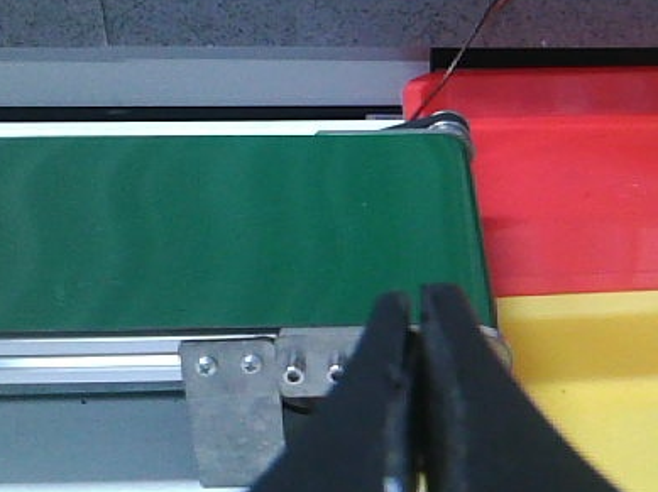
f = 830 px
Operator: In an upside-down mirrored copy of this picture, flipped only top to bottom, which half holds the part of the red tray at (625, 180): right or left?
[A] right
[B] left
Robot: [A] right
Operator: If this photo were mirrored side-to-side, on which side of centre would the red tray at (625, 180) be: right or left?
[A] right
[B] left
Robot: [B] left
